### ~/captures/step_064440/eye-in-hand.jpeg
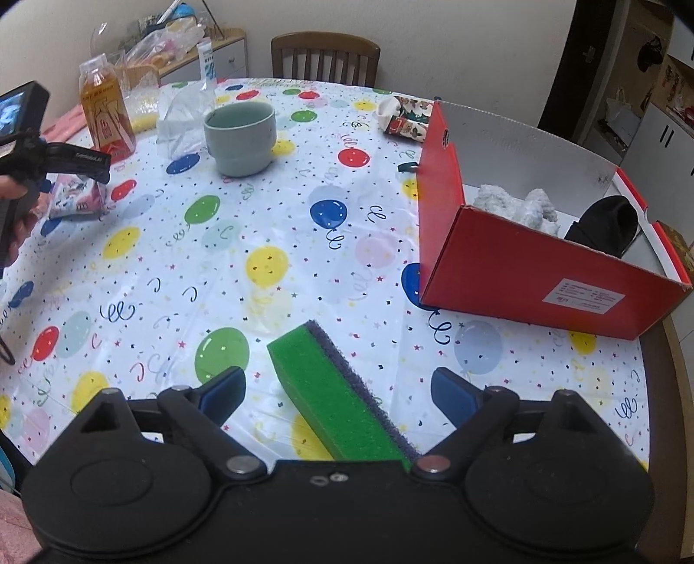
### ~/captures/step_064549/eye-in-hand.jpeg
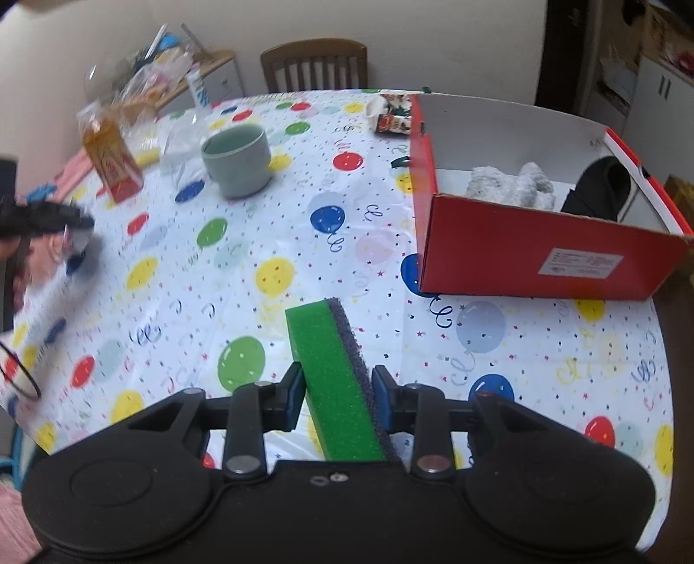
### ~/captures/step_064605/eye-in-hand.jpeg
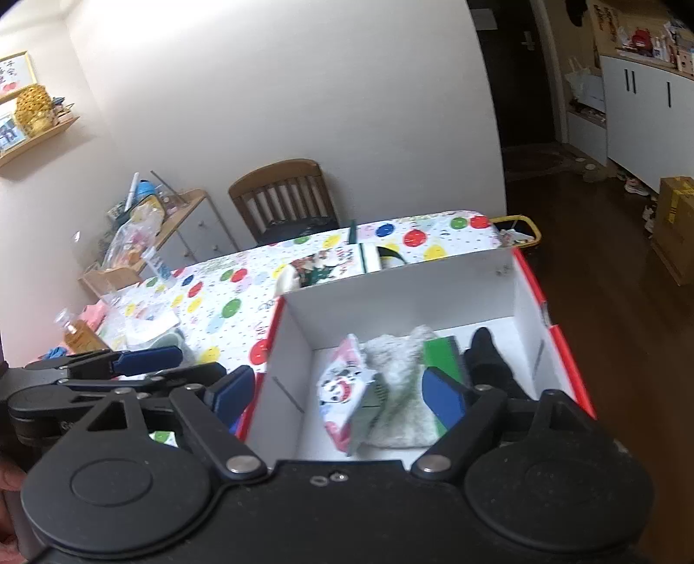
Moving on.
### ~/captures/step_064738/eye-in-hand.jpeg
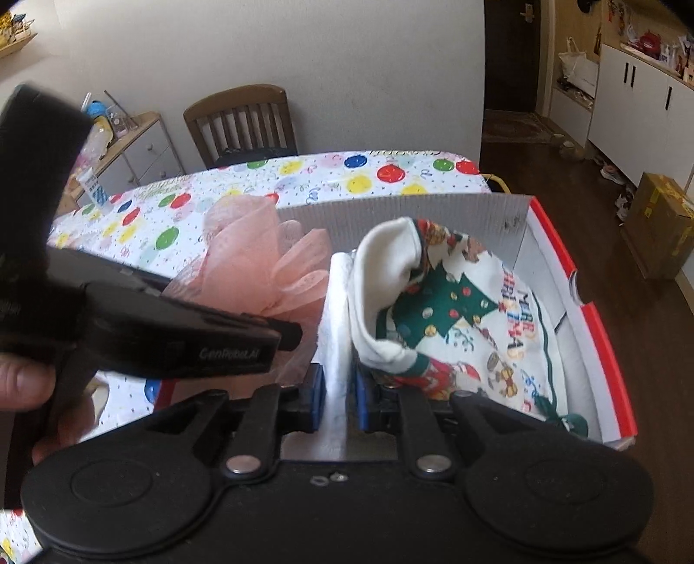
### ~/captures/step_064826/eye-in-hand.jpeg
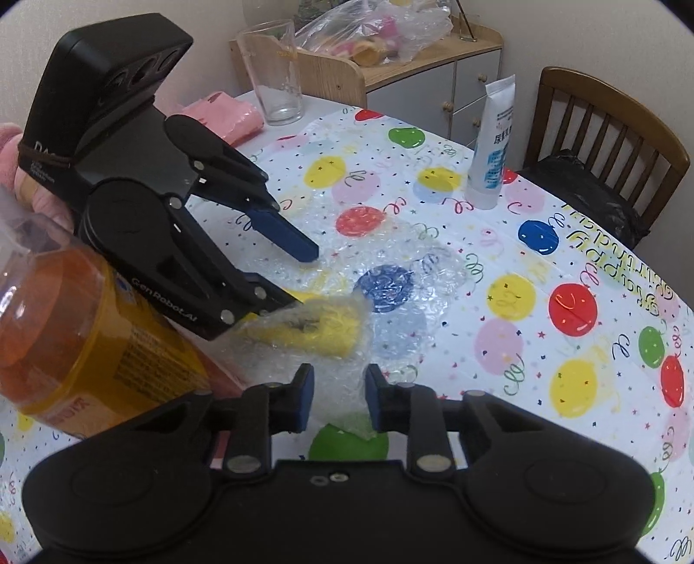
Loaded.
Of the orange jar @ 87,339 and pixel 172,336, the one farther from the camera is pixel 172,336.
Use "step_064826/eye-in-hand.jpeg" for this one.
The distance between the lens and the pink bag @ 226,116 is 369 mm.
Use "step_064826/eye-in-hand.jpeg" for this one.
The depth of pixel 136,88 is 101 mm.
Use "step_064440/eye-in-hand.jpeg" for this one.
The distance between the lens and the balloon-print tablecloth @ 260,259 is 288 mm.
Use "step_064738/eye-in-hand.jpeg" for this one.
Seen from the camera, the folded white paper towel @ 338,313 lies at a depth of 142 mm.
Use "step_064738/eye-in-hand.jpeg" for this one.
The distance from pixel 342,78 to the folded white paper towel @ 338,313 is 1138 mm.
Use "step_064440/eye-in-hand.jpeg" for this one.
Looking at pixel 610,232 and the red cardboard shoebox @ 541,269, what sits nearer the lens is the red cardboard shoebox @ 541,269.
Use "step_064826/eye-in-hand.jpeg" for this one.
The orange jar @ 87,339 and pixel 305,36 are 572 mm apart.
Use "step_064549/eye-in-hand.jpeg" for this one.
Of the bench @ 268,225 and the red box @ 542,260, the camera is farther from the bench.
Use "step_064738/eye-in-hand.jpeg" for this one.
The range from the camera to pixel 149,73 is 883 mm.
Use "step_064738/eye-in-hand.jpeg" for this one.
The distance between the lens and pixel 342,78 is 967 mm.
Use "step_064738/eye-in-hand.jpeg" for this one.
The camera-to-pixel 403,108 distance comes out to 1046 mm.
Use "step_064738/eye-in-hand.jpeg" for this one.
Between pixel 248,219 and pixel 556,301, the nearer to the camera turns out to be pixel 248,219.
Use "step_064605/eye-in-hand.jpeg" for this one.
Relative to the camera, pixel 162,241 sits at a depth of 1045 mm.
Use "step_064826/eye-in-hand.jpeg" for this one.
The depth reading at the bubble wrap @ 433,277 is 233 mm.
